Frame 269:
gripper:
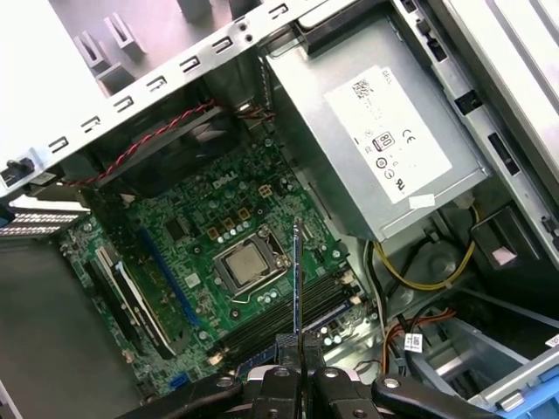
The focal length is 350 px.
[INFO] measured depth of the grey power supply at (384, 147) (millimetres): 209
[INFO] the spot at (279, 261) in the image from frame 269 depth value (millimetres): 346
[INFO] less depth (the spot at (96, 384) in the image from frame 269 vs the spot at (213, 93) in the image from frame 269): spot at (213, 93) in the image from frame 269
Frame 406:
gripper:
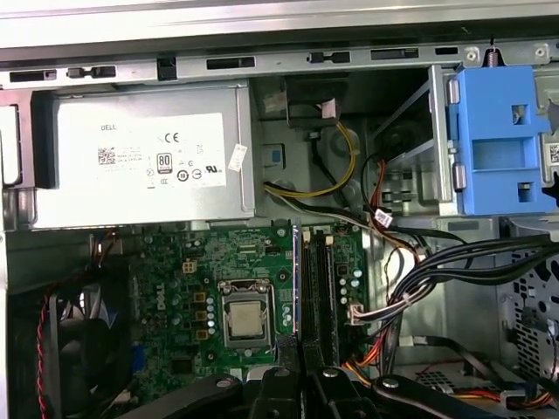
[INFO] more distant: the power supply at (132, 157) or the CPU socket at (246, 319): CPU socket
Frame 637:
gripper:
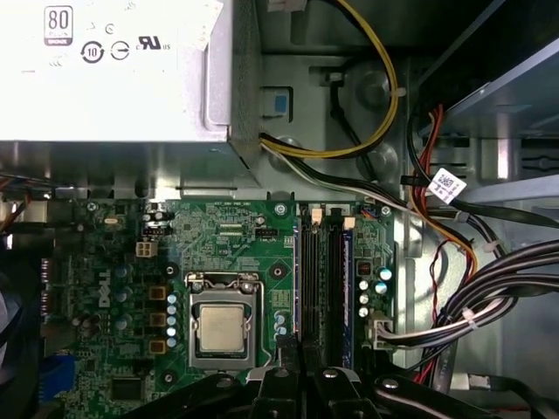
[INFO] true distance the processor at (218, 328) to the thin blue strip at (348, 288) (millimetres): 90
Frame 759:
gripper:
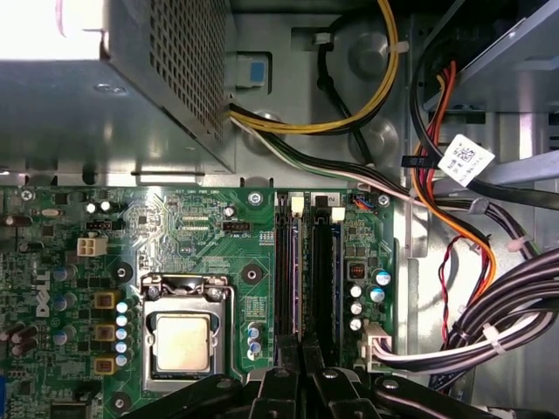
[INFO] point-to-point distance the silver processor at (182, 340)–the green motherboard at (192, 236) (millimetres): 57
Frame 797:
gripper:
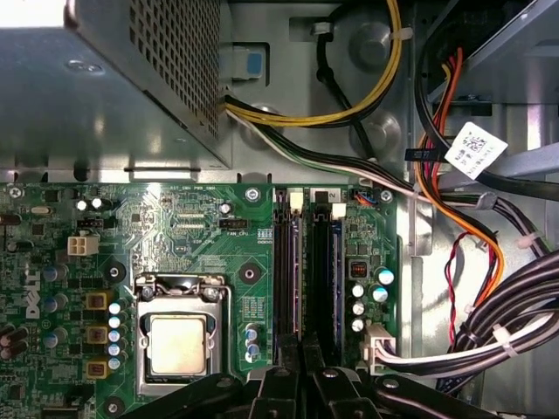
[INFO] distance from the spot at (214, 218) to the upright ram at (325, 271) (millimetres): 66
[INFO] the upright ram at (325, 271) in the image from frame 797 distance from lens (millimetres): 174
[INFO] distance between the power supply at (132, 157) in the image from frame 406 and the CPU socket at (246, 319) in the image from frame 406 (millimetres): 196
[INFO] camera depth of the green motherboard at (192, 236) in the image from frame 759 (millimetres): 197
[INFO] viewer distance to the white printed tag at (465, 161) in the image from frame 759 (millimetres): 118
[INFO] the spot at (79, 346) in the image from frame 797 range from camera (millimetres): 189
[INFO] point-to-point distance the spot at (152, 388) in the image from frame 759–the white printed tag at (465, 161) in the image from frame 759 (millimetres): 191
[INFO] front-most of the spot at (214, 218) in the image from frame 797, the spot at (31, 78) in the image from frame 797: spot at (31, 78) in the image from frame 797
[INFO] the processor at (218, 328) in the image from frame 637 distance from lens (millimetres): 233
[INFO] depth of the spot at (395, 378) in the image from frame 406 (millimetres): 106
